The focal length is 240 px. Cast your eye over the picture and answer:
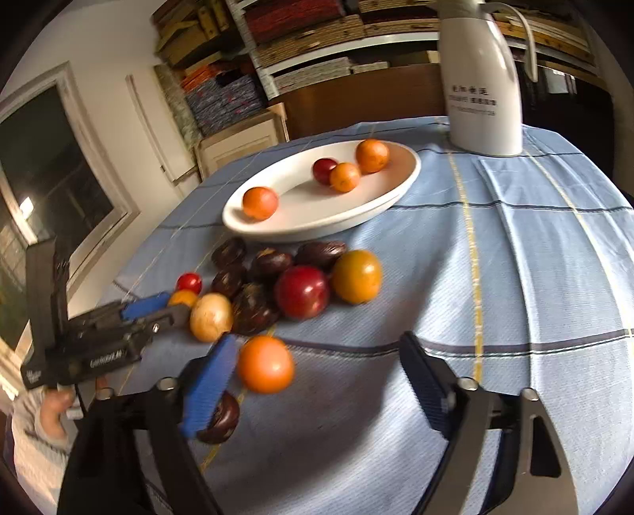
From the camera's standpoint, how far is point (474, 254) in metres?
0.173

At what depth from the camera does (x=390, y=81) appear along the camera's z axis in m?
0.818

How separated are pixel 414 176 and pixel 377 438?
22.6cm

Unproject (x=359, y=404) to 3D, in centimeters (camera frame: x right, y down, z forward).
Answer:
(2.4, 7.9, 12.6)

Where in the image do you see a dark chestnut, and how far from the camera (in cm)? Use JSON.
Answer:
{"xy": [222, 418], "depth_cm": 12.0}

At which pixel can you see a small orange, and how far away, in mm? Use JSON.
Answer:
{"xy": [264, 369], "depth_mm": 132}

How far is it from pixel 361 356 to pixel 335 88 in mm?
1194

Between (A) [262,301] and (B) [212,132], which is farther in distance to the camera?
(B) [212,132]

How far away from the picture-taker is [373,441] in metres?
0.106

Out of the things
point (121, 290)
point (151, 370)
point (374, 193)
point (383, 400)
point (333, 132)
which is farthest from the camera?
point (333, 132)

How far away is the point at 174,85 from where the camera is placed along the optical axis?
1.030 m

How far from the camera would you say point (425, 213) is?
229mm

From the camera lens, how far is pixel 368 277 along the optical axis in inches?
6.30

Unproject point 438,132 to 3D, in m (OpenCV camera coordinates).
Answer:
(0.236, -0.271, 0.385)

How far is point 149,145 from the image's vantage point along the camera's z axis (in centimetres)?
103.1

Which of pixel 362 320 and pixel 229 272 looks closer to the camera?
pixel 362 320

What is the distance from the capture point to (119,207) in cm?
98.7

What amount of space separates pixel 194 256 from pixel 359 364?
27.7 centimetres

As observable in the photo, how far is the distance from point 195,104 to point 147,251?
54.01 inches
